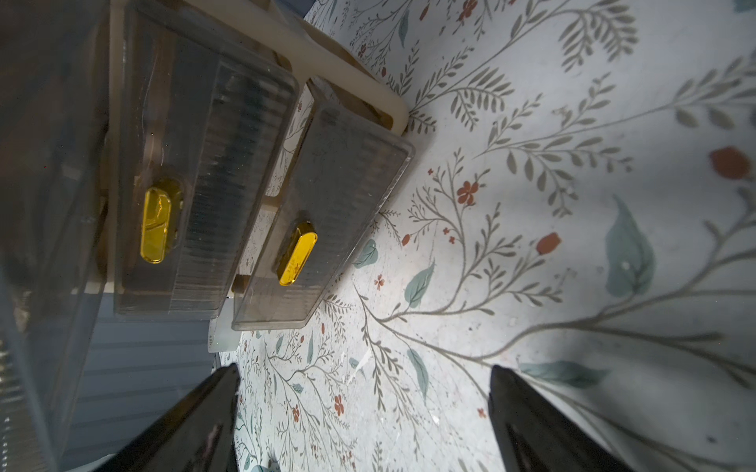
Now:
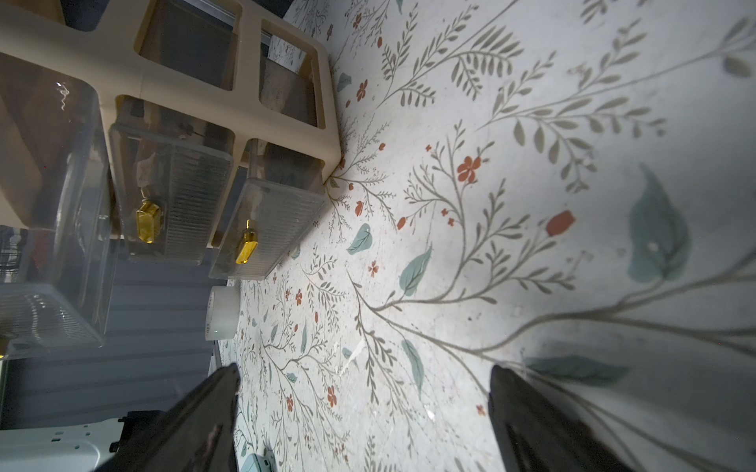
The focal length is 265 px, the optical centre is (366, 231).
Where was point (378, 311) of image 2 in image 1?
[384, 322]
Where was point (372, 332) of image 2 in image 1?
[379, 342]
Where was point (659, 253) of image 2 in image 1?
[630, 271]
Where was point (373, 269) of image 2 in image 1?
[379, 282]
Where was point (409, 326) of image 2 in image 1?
[414, 336]
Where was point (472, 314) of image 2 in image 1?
[472, 324]
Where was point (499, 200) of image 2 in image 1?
[495, 221]
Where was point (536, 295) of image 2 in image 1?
[528, 307]
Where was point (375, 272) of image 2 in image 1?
[381, 286]
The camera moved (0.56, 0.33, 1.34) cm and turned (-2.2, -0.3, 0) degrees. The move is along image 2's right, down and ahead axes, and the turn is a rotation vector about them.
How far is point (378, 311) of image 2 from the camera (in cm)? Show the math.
Match in image 1: (384, 322)
Lens distortion: small
Corrected for the turn = (384, 322) rotated by (2.2, 0.3, 0) degrees = (385, 311)
Parallax in x = 385 - 378 = 7 px, too small to triangulate
Estimated depth: about 17.3 cm
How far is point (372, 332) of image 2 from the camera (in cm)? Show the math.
Match in image 1: (379, 342)
Lens distortion: small
Corrected for the turn = (379, 342) rotated by (2.2, 0.3, 0) degrees = (380, 330)
Parallax in x = 380 - 372 = 8 px, too small to triangulate
Estimated depth: about 17.5 cm
